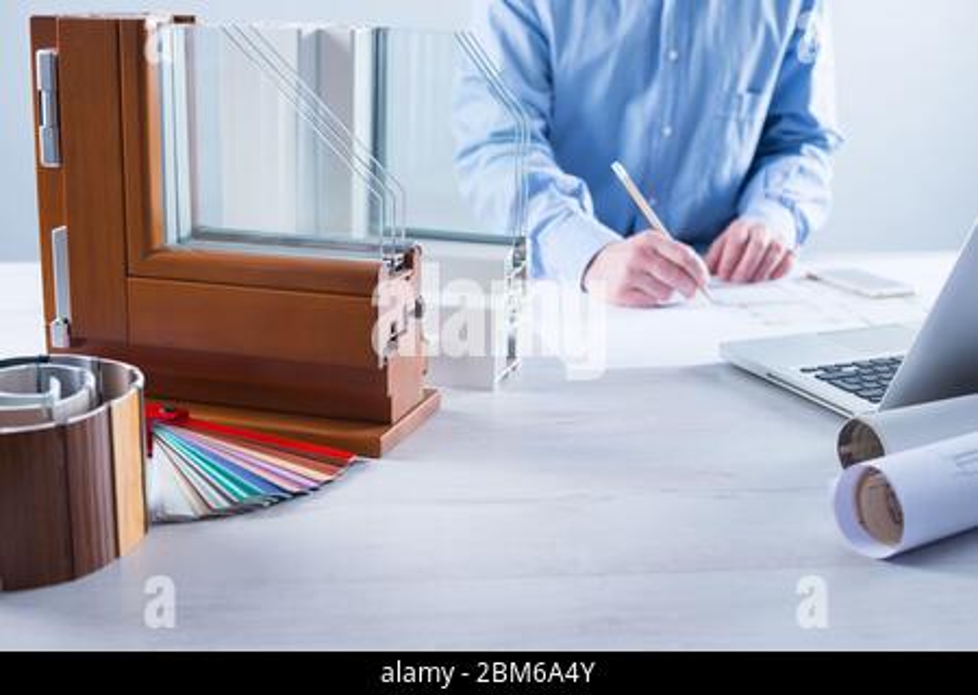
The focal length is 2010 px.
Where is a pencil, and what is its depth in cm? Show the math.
Location: (646, 209)
Edges: (613, 163), (713, 302)
Apparent span = sqrt((713 - 613)^2 + (302 - 163)^2) = 171 px
Real span: about 14.5 cm
Depth = focal length * real span / apparent span = 2010 * 14.5 / 171 = 170.4 cm
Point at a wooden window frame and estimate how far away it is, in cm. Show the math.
Location: (211, 294)
Edges: (33, 46), (394, 441)
Apparent span = sqrt((394 - 33)^2 + (441 - 46)^2) = 535 px
Real span: about 36.4 cm
Depth = focal length * real span / apparent span = 2010 * 36.4 / 535 = 136.8 cm
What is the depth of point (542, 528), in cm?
123.7
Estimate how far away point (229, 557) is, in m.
1.195
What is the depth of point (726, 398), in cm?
146.1
